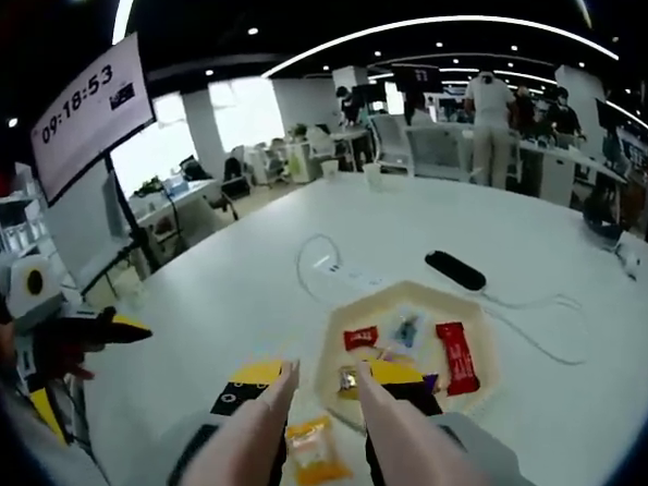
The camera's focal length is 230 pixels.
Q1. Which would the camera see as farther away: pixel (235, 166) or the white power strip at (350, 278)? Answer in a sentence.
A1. Of pixel (235, 166) and the white power strip at (350, 278), the more remote from the camera is pixel (235, 166).

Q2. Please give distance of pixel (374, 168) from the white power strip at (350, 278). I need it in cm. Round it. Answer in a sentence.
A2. The distance from pixel (374, 168) to the white power strip at (350, 278) is 47 cm.

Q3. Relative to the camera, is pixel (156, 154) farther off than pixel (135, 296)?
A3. Yes.

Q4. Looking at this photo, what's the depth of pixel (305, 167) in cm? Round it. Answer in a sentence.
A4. The depth of pixel (305, 167) is 377 cm.

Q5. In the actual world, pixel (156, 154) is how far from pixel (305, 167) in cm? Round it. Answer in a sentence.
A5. The direct distance between pixel (156, 154) and pixel (305, 167) works out to 299 cm.

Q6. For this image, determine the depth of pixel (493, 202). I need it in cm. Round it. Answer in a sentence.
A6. From the viewpoint of this photo, pixel (493, 202) is 54 cm away.

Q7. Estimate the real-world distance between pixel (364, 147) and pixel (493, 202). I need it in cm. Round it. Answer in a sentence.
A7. A string stretched from pixel (364, 147) to pixel (493, 202) would measure 397 cm.

